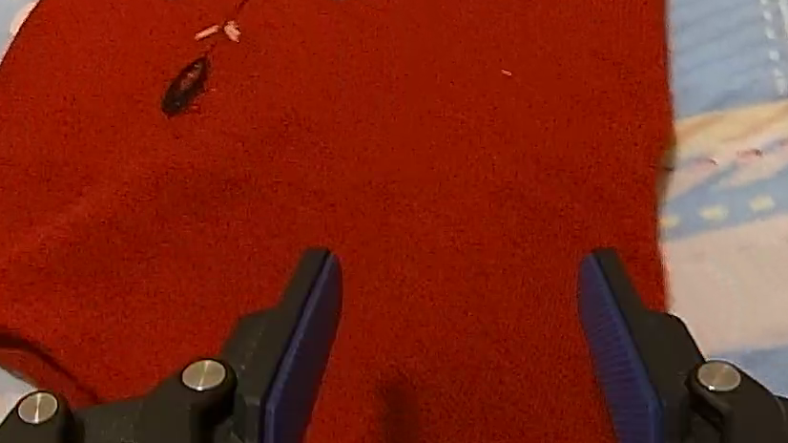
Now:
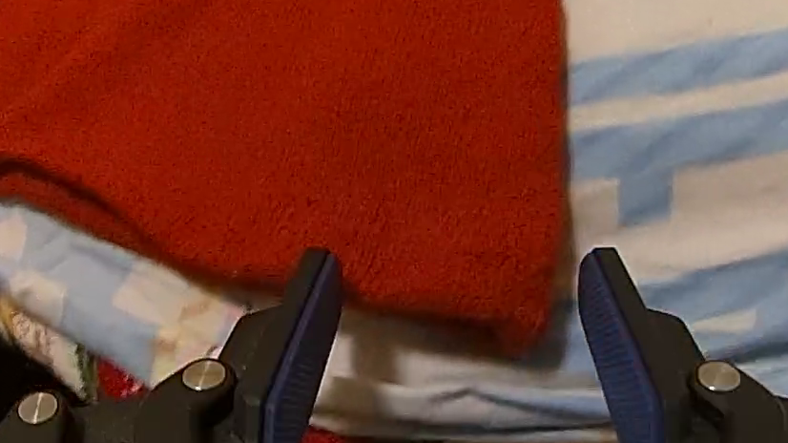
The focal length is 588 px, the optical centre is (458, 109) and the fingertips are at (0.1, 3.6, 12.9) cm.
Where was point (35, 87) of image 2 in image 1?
[37, 234]
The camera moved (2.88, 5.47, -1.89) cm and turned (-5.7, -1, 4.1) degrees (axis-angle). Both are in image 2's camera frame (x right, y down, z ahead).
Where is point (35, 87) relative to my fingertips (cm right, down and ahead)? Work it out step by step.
In image 1: (37, 234)
Lens distortion: too large to triangulate
Depth ~ 21.8 cm
Right of the camera ~ -19.4 cm
Down from the camera ~ -1.0 cm
From the fingertips = (right, down, depth) - fingertips = (-19.4, -1.0, 21.8) - (0.1, 3.6, 12.9) = (-19.5, -4.6, 8.9) cm
Would the fingertips close on that exact spot? no
